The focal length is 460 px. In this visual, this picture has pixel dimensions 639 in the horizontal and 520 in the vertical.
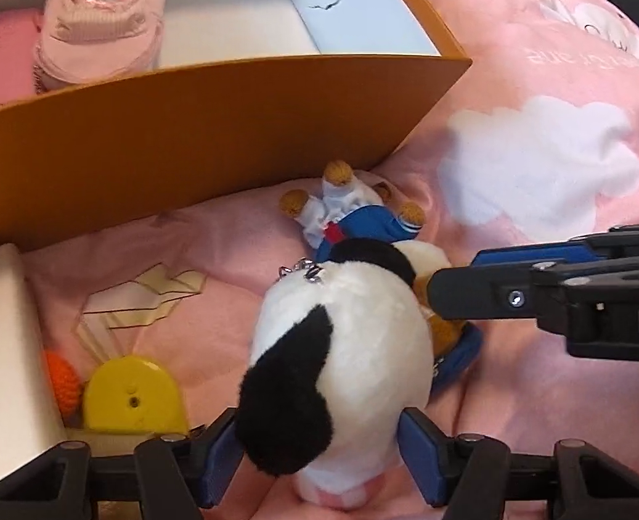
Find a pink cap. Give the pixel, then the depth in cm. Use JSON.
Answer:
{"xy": [101, 27], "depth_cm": 24.7}

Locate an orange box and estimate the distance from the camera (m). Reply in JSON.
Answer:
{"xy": [175, 126], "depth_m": 0.187}

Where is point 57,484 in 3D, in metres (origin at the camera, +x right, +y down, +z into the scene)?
(-0.054, 0.044, 0.074)

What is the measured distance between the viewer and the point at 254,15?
1.137 feet

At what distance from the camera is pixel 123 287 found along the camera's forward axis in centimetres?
23.3

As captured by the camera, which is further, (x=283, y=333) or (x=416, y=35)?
(x=416, y=35)

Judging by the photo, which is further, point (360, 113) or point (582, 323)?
point (360, 113)

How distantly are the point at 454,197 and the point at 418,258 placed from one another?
0.08 metres

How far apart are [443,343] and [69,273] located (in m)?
0.20

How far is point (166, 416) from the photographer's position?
0.21 m

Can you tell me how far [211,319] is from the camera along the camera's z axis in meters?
0.24

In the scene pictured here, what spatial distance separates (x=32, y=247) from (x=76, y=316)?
49mm

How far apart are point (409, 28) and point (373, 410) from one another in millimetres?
239

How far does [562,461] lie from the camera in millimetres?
79

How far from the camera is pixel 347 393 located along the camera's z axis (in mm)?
130

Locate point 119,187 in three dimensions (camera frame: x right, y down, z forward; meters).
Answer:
(-0.099, -0.038, 0.211)

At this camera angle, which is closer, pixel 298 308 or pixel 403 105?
pixel 298 308

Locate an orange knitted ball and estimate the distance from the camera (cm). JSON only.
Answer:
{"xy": [65, 379], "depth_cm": 18.9}

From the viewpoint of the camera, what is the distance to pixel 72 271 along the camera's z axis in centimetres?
22.8

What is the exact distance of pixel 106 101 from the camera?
15.2cm
